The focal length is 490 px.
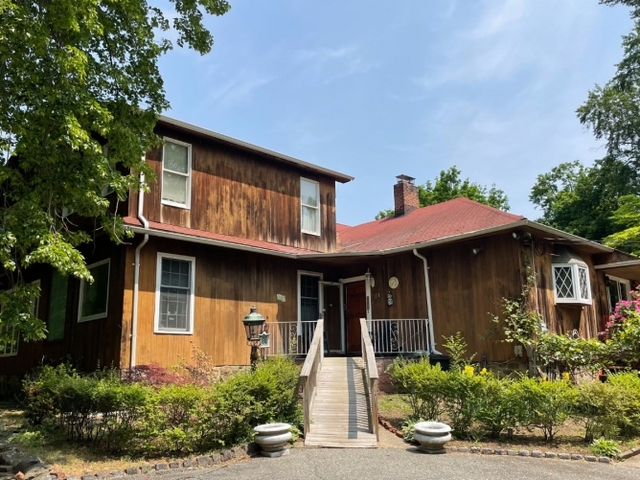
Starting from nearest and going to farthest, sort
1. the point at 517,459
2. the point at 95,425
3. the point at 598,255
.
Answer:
the point at 517,459
the point at 95,425
the point at 598,255

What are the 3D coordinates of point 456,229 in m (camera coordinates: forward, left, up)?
(12.98, -3.63, 0.27)

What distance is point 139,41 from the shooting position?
8827mm

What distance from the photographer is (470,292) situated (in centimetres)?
1165

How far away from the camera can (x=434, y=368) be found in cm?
801

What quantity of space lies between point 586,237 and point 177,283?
25.6m

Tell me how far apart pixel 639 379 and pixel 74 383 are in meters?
9.06

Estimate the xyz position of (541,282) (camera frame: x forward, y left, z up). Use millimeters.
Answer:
(11366, -5204, -992)

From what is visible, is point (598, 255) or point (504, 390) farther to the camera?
point (598, 255)

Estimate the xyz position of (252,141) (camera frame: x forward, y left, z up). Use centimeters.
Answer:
(1327, 180, 263)

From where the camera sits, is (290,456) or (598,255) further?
(598,255)

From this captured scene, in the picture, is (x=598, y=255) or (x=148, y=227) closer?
(x=148, y=227)

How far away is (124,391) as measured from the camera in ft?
22.3

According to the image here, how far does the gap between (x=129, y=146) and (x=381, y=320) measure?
22.7 ft

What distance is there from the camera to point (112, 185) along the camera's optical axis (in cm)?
765

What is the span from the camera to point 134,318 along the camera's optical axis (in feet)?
33.3

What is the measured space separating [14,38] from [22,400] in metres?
8.92

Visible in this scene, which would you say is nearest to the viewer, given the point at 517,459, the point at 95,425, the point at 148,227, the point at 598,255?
the point at 517,459

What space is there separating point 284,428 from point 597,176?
30901mm

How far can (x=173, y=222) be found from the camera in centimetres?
1153

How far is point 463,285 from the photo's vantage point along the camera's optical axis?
1183 cm

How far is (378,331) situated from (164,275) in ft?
17.9

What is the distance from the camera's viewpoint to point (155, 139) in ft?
29.0
